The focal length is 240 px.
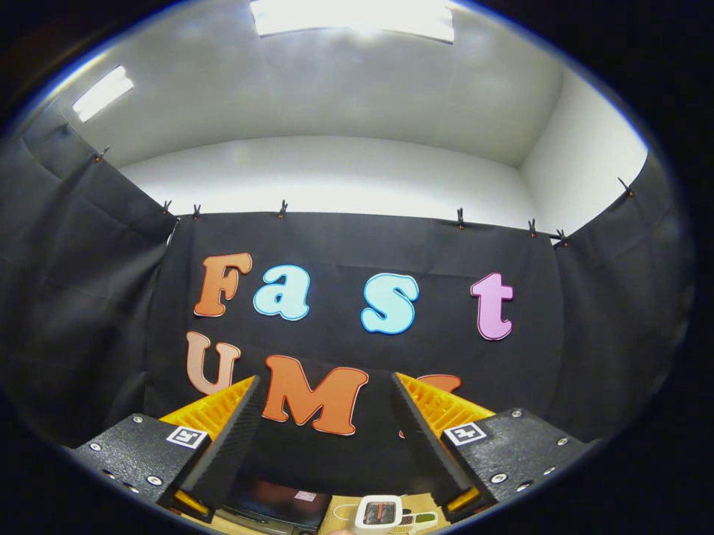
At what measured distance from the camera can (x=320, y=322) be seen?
0.750m

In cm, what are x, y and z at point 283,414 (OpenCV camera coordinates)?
(-21.8, 53.9, 61.9)

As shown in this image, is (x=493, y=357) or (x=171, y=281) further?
(x=171, y=281)

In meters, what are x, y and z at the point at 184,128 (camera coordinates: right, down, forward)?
(-1.445, -1.459, 1.398)

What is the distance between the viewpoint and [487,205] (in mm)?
1489

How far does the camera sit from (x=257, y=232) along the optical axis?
0.933 meters

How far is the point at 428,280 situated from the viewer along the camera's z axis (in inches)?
30.82

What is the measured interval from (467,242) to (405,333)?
439mm

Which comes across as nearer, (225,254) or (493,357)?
(493,357)

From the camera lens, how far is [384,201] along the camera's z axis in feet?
4.756

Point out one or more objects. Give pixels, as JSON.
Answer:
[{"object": "pale wooden table", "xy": [329, 522]}]

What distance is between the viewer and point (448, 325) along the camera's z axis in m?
0.715

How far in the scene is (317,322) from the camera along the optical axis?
0.749 meters

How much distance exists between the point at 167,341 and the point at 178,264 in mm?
404

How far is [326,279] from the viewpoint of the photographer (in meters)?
0.811

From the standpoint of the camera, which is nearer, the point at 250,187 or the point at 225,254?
the point at 225,254

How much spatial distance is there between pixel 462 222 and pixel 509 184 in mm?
1257

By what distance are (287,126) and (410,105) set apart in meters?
0.976
